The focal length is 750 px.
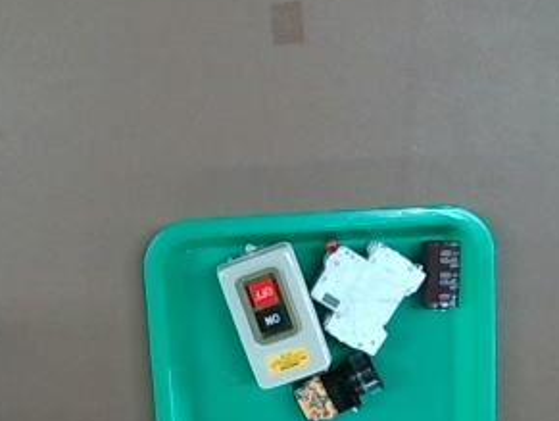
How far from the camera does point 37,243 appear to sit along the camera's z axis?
583 millimetres

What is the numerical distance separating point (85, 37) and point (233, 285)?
220 millimetres

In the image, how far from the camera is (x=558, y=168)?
23.32 inches

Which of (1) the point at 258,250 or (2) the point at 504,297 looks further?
(2) the point at 504,297

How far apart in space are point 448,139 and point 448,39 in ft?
0.240

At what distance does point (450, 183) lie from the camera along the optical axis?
59.0 cm

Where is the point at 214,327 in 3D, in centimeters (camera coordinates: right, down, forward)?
(-5.2, 9.4, 58.5)

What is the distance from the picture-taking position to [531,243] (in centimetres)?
59.4

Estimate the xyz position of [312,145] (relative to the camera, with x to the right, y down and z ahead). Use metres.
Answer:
(0.024, -0.048, 0.586)

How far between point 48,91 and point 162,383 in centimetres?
24.1

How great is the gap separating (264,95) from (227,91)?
0.091 ft

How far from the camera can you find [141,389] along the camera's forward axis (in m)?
0.589

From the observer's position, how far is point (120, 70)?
580mm

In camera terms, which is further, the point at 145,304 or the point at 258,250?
the point at 145,304

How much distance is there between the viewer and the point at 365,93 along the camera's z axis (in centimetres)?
58.6

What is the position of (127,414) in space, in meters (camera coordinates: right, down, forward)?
(-0.125, 0.167, 0.589)

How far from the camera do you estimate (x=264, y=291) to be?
540mm

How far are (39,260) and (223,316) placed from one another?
0.153 metres

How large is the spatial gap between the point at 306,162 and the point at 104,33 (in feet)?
0.593

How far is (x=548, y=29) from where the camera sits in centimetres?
58.9
